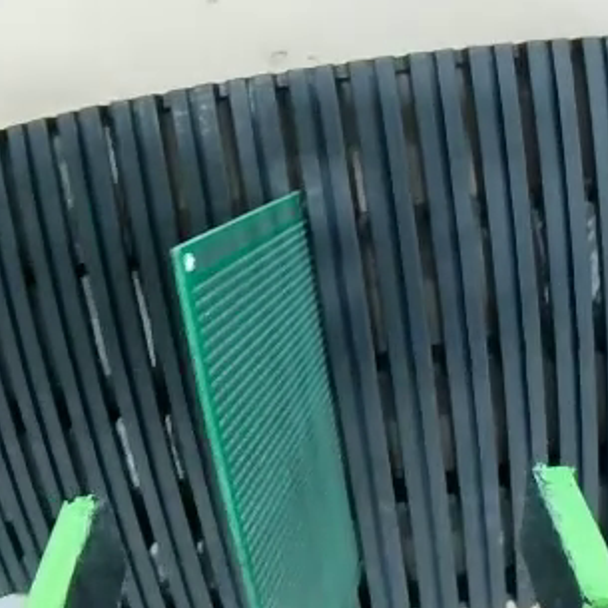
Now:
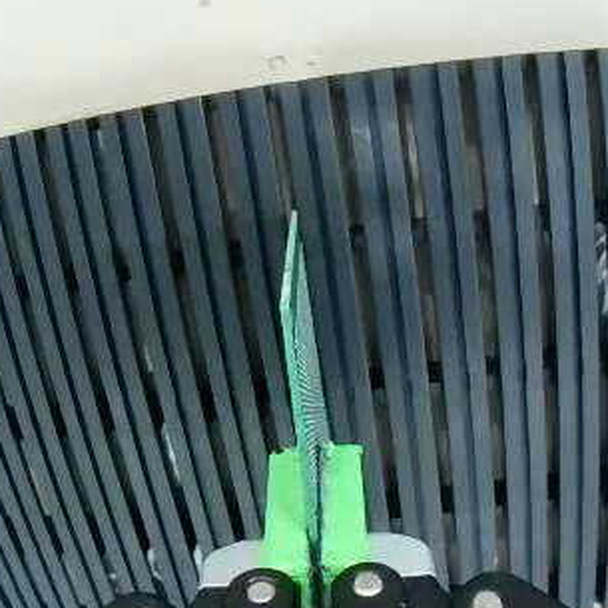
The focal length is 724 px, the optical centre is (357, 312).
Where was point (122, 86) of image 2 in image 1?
[129, 83]
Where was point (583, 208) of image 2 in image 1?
[573, 189]
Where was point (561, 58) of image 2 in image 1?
[549, 47]
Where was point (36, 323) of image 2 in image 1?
[42, 315]
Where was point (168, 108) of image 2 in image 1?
[179, 98]
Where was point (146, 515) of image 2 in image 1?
[151, 509]
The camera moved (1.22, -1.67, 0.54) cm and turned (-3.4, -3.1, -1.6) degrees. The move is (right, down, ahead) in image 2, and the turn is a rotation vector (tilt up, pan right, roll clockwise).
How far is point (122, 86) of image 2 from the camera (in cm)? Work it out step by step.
In image 1: (129, 83)
Lens distortion: too large to triangulate
Depth ≈ 19.2 cm
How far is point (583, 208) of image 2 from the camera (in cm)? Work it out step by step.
In image 1: (573, 189)
Lens distortion: too large to triangulate
Depth ≈ 17.9 cm
